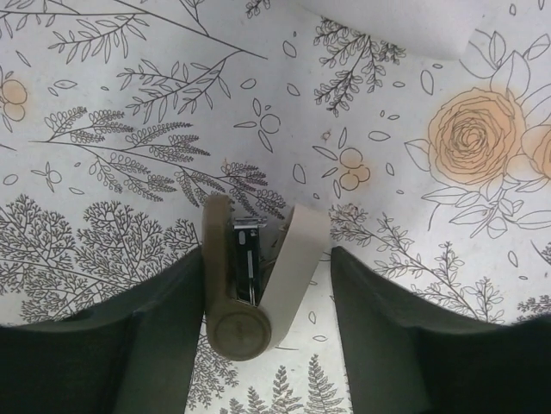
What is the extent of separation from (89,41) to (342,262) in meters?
0.131

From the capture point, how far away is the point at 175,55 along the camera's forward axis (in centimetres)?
13.2

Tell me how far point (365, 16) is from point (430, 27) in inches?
0.85

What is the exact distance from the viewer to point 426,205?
146 mm

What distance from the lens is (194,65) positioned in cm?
13.3

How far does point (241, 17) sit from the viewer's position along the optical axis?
128mm

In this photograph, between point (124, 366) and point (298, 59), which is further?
point (298, 59)

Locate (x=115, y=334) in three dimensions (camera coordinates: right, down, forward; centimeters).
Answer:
(-3.0, 2.3, 6.2)

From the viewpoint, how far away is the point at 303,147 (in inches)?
5.53

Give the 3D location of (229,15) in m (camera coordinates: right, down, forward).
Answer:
(-0.019, -0.075, 0.128)

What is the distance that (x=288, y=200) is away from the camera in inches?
5.75

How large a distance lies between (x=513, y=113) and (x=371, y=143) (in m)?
0.059

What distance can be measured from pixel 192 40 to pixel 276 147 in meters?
0.053

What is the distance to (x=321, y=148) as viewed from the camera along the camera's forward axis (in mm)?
140

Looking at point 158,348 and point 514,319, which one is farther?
point 514,319

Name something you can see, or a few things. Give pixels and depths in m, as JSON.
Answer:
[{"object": "opened stapler", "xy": [254, 289], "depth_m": 0.133}]

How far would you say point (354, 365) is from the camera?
106 millimetres

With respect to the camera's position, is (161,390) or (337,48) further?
(337,48)
